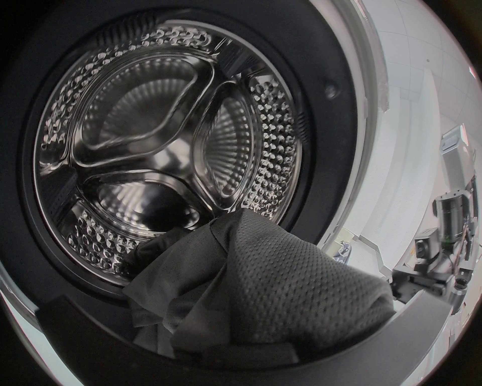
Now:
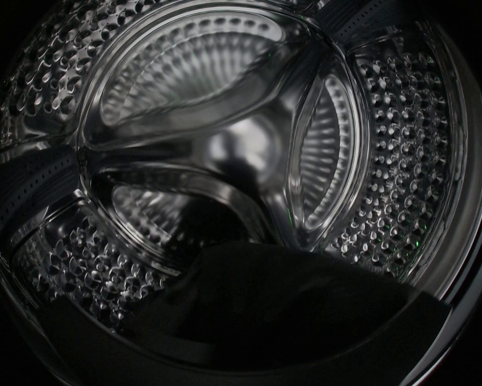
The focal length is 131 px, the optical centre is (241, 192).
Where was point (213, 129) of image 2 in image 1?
[153, 148]
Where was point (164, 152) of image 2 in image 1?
[129, 163]
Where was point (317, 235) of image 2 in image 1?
[233, 199]
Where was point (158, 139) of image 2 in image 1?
[124, 156]
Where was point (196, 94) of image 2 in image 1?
[141, 129]
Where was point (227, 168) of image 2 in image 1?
[163, 166]
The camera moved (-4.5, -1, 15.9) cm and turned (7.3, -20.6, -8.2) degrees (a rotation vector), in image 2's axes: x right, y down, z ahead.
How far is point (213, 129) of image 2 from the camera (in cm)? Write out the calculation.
Match in image 1: (153, 148)
Lens distortion: too large to triangulate
Depth: about 12.6 cm
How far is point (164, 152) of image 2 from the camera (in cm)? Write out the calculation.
Match in image 1: (129, 163)
Lens distortion: too large to triangulate
Depth: about 13.3 cm
